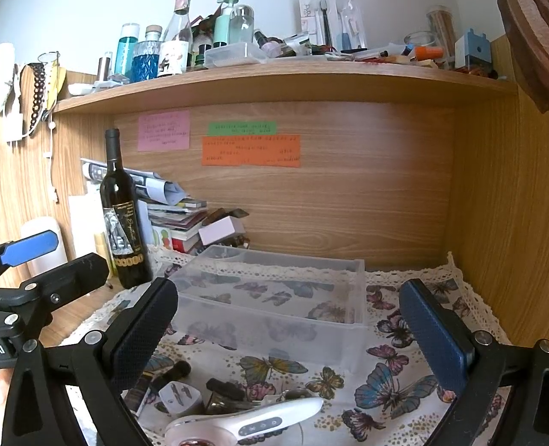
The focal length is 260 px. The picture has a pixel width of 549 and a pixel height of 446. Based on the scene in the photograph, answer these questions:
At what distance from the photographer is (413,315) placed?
3.54 inches

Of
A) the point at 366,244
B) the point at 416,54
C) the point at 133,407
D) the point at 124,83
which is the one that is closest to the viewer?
the point at 133,407

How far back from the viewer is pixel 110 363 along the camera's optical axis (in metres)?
0.058

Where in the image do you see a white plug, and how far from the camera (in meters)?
[177, 393], 0.205 meters

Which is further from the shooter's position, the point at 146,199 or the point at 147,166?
the point at 147,166

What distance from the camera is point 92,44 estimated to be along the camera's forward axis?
0.497m

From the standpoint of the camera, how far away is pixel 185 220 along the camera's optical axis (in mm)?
465

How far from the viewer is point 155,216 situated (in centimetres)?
45.2

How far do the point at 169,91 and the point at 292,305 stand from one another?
36.9 centimetres

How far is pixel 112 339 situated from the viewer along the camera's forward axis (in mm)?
66

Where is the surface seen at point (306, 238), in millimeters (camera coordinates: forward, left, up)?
(539, -65, -33)

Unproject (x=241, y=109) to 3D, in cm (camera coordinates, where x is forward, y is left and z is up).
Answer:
(48.4, 6.7, 22.3)

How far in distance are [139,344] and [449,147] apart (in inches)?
21.83

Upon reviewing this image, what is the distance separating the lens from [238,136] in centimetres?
50.3

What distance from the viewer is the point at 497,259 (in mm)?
270

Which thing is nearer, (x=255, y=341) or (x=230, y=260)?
(x=255, y=341)

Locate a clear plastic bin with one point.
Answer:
[277,301]

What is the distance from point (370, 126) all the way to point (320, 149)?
10.6 cm

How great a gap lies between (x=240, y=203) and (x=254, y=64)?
320mm
